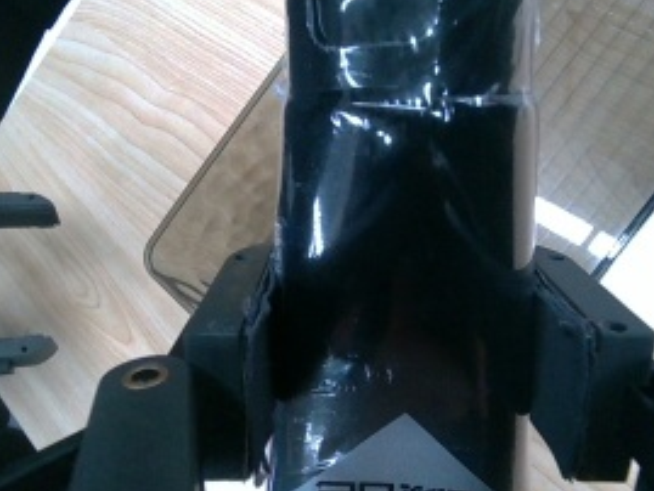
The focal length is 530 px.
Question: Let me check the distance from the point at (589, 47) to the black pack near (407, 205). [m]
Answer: 0.227 m.

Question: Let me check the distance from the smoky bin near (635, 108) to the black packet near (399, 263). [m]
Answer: 0.217 m.

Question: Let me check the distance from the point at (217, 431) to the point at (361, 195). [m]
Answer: 0.039 m.

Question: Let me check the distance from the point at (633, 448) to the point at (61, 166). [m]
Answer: 0.395 m.

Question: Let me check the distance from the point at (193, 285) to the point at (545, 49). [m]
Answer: 0.206 m.

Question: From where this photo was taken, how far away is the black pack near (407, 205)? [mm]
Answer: 76 mm.

